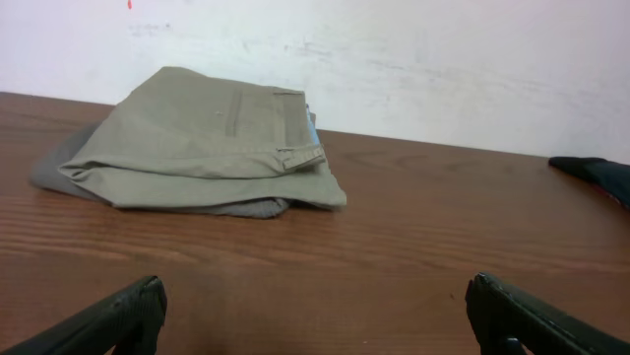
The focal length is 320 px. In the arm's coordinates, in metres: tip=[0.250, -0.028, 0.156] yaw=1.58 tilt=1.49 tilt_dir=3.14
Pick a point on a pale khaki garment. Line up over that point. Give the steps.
Pale khaki garment: at (202, 143)
Going straight down, the gripper lands: below the image
Offset right in the image ~ -0.119 m
Offset up in the image ~ 0.282 m
Image right, in the arm's axes = (cos(yaw), sin(yaw)) = (cos(1.58), sin(1.58)) = (-0.009, 1.000)
Image up, in the arm's axes = (-sin(yaw), cos(yaw)) = (-1.000, -0.009)
Move = offset right * image right + offset up * image up = -0.119 * (-0.009, 1.000) + 0.282 * (-1.000, -0.009) = (-0.281, -0.122) m
Goal = tip + move = (0.250, -0.028) + (-0.281, -0.122) = (-0.031, -0.150) m
Distance to move = sqrt((-0.281)**2 + (-0.122)**2) = 0.306 m
Already lined up (within 0.02 m)? 0.306 >= 0.02, so no
